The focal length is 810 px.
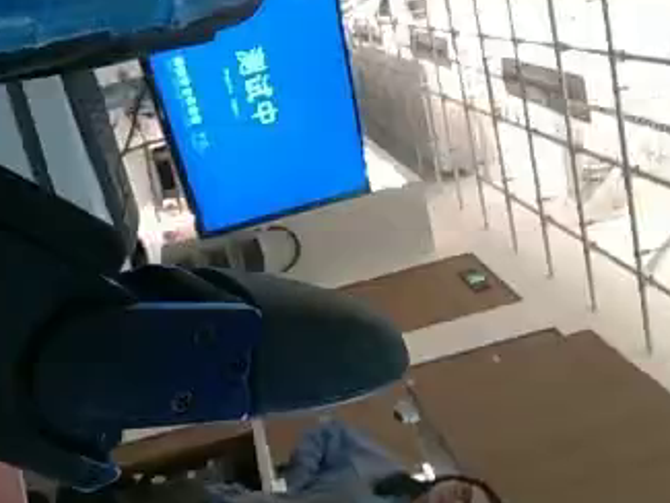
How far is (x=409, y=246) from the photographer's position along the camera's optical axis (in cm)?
579.7

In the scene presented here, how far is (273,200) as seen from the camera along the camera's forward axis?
1521 mm

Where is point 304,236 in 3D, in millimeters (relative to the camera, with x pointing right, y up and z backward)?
(-227, 116, -5799)

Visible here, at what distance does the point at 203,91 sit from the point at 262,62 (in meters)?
0.119

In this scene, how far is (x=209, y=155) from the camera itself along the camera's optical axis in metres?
1.457

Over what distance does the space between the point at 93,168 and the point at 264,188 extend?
1.128 feet

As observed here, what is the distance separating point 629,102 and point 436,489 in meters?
2.391

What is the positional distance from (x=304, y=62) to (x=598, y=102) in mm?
3270

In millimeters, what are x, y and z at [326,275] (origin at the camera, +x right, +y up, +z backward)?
(-67, -160, -5797)

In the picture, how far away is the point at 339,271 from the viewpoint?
5.795 m

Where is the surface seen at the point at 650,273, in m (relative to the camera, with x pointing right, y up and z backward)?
(1.604, -0.101, -4.299)

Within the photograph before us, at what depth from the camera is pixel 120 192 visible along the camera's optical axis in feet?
4.464

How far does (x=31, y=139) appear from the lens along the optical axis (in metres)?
1.173

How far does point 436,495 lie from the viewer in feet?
8.345

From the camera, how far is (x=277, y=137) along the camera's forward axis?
147.8 cm

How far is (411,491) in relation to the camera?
253.1cm
